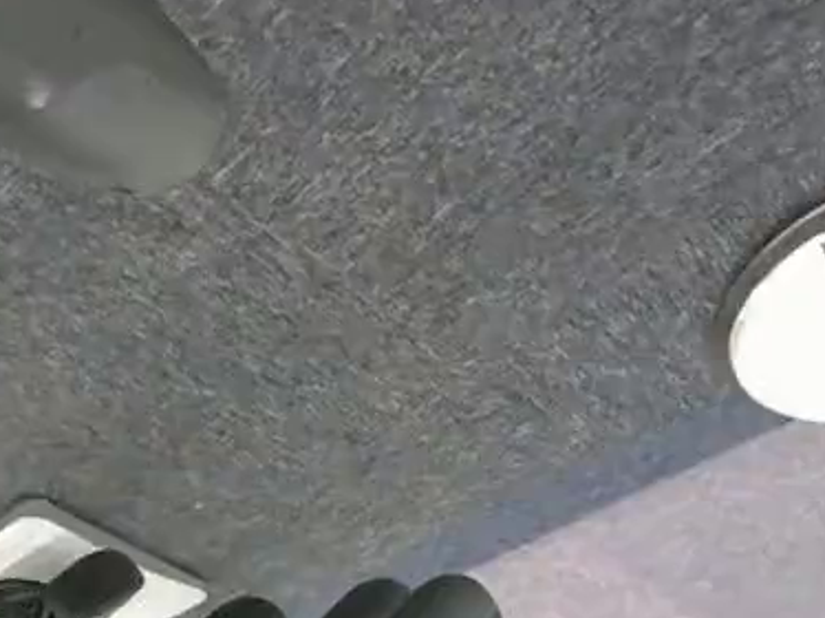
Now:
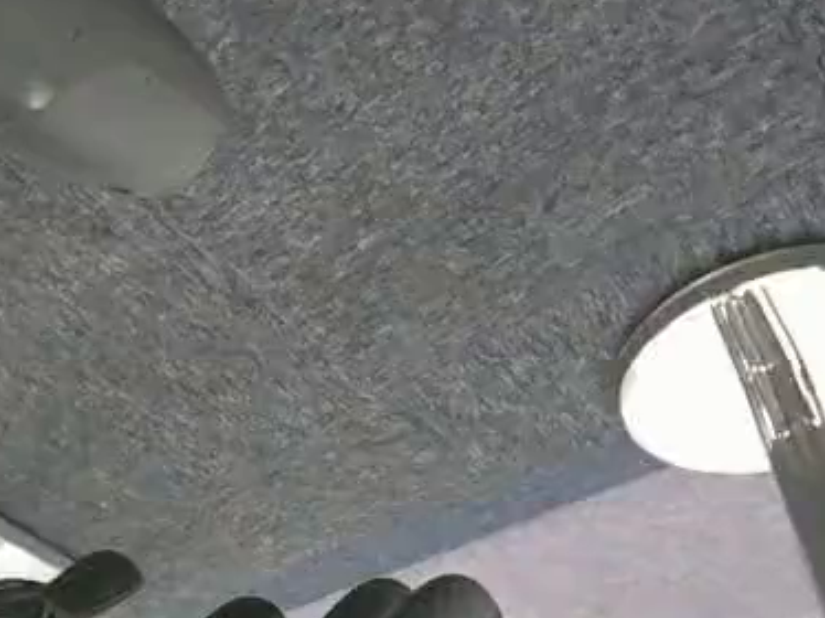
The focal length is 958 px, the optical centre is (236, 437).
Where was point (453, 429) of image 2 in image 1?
[551, 400]
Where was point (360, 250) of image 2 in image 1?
[438, 220]
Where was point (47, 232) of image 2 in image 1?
[120, 234]
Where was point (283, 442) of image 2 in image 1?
[375, 428]
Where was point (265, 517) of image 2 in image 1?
[363, 507]
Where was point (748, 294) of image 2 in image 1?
out of view
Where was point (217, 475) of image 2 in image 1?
[310, 468]
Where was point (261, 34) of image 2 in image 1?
[316, 5]
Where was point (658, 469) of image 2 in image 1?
[780, 424]
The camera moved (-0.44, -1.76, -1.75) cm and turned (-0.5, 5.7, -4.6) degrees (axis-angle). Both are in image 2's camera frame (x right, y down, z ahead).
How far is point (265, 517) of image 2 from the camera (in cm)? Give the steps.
Match in image 1: (363, 507)
Lens distortion: small
With the camera's turn undone = (363, 507) rotated by (0.5, -5.7, 4.6) degrees = (261, 504)
Parallax in y = 504 - 517 = -13 px
Pixels from centre = 504 - 437 = 67 px
Depth = (focal length * move down - pixels from centre * move ahead) / parallax = (958 * (-1.76) - 67 * (-1.75)) / (-13) = (-1686.08 - (-117.25)) / (-13) = -1568.83 / (-13) = 120.7 cm
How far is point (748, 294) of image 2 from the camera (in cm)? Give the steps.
Match in image 1: out of view, so can't triangulate
Estimated depth ≈ 85.9 cm
